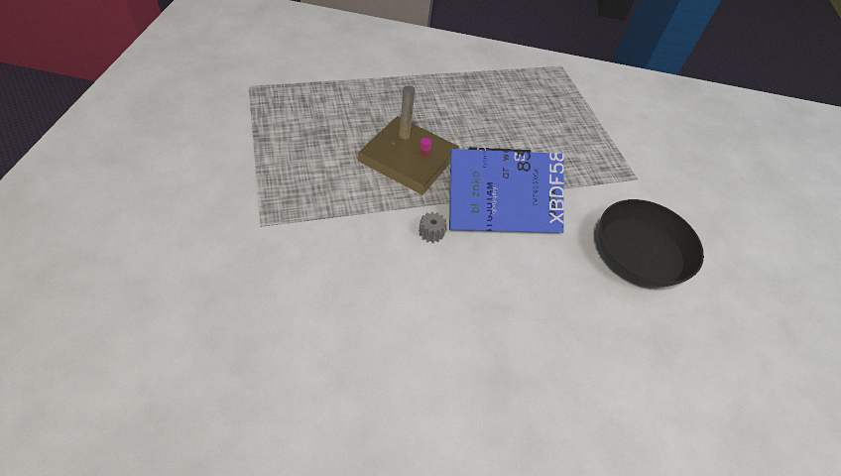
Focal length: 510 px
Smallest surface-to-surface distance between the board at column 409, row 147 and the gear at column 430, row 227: 34mm
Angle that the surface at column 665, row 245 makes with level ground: 0°
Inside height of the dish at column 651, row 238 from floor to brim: 19mm
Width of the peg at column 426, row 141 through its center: 11mm
